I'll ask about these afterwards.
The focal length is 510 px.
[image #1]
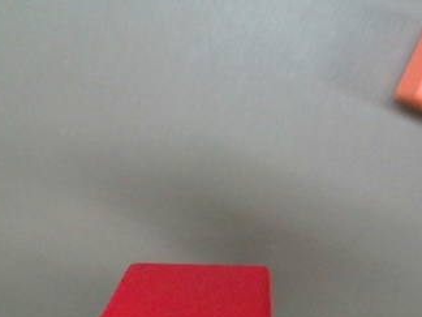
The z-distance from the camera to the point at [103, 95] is twelve inches.
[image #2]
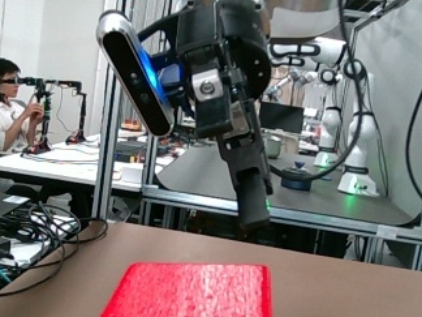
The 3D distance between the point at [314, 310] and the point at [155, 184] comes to forty-seven inches.
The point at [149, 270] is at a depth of seven inches.
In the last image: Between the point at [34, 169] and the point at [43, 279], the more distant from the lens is the point at [34, 169].
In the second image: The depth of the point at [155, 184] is eighty-five inches.
